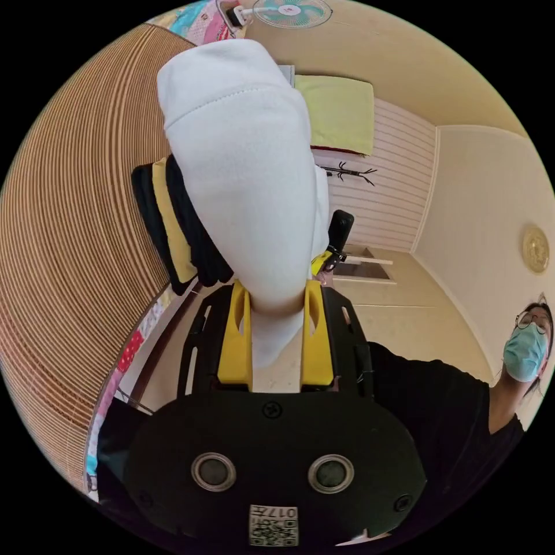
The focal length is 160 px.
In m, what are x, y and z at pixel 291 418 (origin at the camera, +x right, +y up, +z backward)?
(0.004, -0.045, -0.043)

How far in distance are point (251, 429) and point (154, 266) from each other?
0.232 m

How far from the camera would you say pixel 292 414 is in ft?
0.146

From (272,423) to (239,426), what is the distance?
0.036 ft

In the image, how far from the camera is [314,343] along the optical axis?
3.02 inches

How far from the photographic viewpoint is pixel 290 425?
41 mm

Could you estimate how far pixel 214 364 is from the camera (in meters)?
0.066

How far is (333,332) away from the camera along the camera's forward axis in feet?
0.268

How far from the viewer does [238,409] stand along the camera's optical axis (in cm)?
4.5

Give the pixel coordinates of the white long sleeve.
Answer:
(243,167)

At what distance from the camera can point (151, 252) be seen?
177 millimetres

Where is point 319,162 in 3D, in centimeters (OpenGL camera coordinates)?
(52.6, 160.5, -178.2)

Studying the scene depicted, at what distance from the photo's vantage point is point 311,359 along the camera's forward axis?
0.070 meters

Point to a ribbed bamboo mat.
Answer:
(75, 243)
